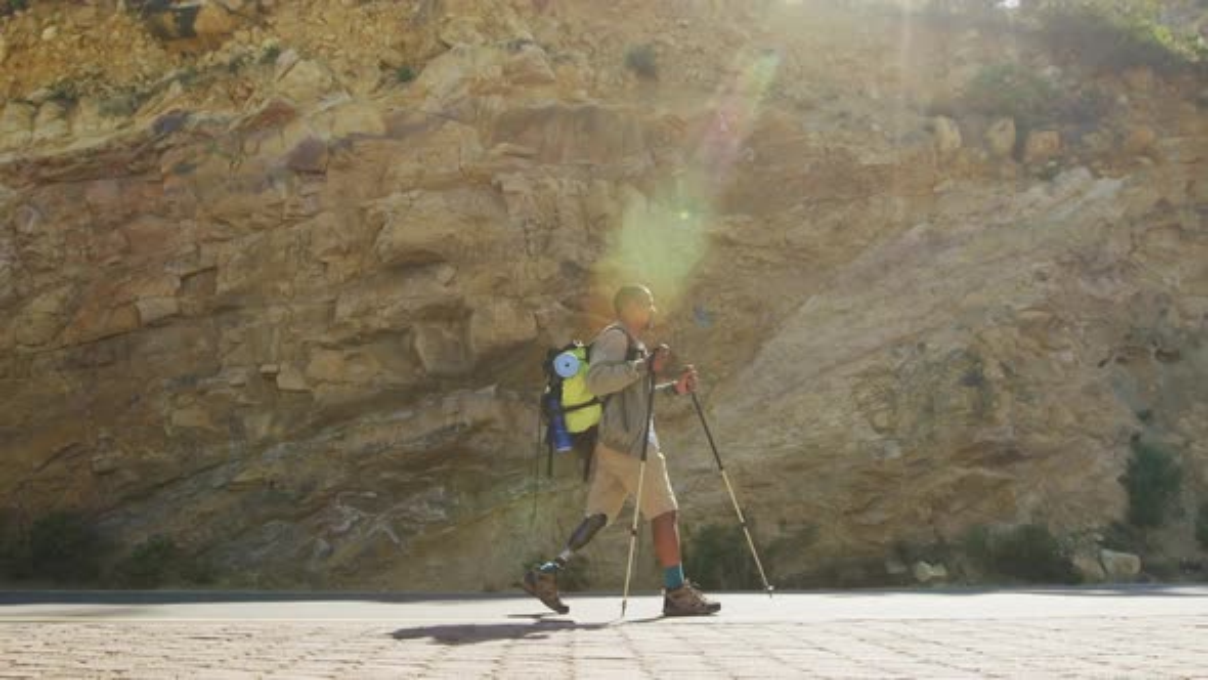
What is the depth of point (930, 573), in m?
12.016
